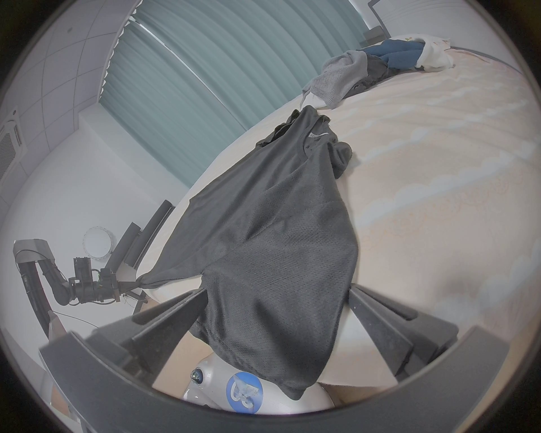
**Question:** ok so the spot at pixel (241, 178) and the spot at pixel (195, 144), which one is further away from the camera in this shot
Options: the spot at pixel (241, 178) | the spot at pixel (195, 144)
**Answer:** the spot at pixel (195, 144)

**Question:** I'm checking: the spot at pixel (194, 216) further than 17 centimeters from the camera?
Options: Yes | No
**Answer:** Yes

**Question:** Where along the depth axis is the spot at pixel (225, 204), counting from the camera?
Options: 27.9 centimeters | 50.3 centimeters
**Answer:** 27.9 centimeters

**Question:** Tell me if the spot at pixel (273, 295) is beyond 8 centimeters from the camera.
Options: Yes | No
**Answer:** Yes

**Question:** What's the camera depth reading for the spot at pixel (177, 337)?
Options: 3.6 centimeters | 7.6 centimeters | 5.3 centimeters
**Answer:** 5.3 centimeters

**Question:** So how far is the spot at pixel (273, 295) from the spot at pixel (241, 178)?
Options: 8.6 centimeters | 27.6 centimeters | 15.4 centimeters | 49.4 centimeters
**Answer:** 27.6 centimeters

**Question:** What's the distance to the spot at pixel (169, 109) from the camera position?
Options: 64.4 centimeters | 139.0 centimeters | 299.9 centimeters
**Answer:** 139.0 centimeters

